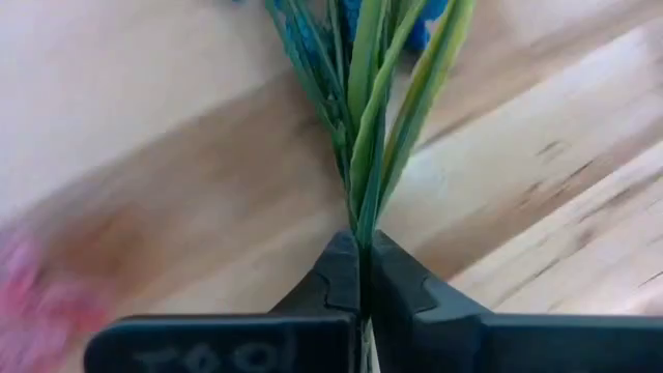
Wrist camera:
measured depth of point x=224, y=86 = 101 mm
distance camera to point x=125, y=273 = 95 mm
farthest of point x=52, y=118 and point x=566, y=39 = point x=566, y=39
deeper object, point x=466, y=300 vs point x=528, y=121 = point x=528, y=121
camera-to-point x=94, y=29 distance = 93 mm
